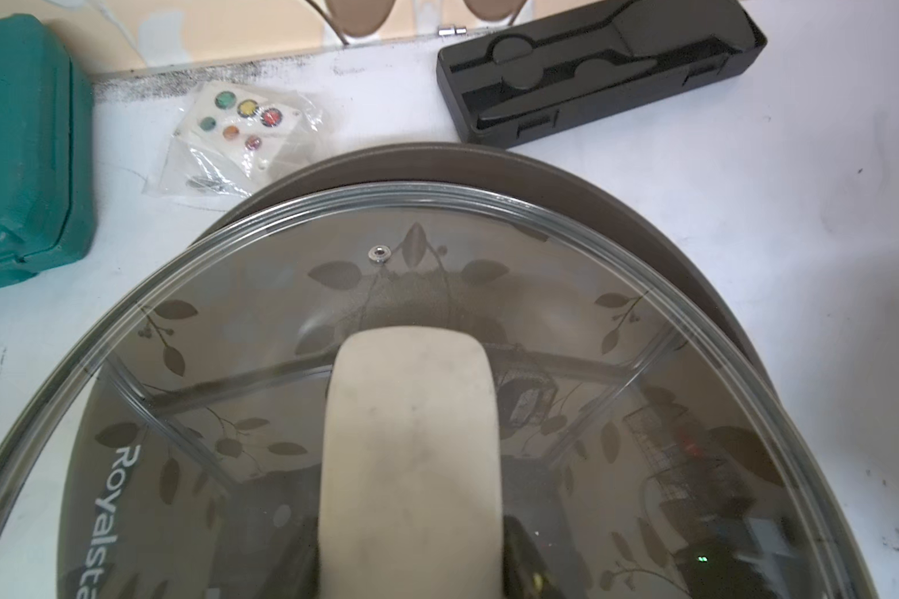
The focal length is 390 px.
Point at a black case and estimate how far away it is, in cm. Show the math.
Pixel: (564, 69)
Edge pixels: (447, 106), (747, 15)
Span in pixels = √((747 - 447)² + (106 - 15)²) = 313 px
True span ≈ 25.5 cm
Distance = focal length · true span / span in pixels = 390 · 25.5 / 313 = 31.8 cm
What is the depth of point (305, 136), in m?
0.287
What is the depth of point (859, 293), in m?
0.270
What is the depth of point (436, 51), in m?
0.351
